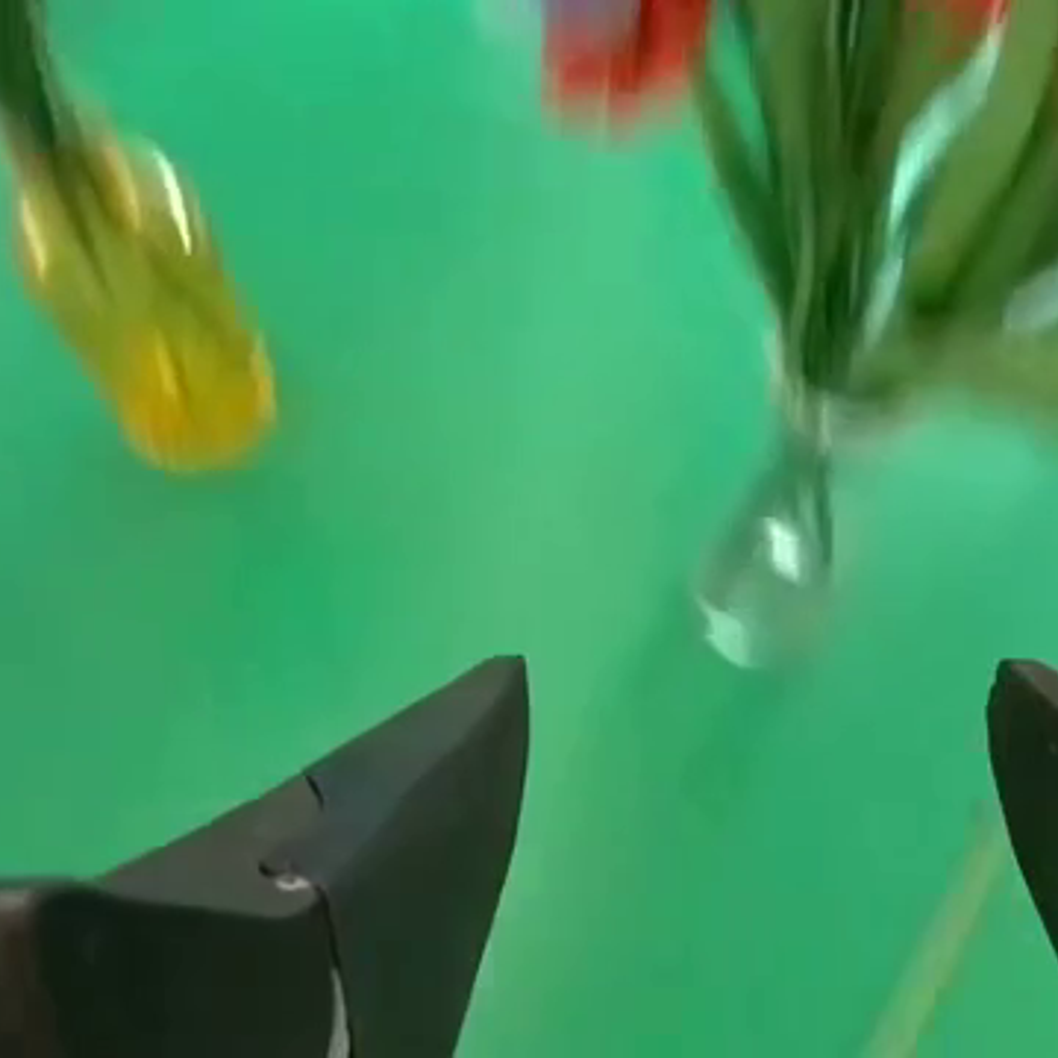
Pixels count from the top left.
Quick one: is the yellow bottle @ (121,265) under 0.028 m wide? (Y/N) N
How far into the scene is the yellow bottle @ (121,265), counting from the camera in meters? 0.318
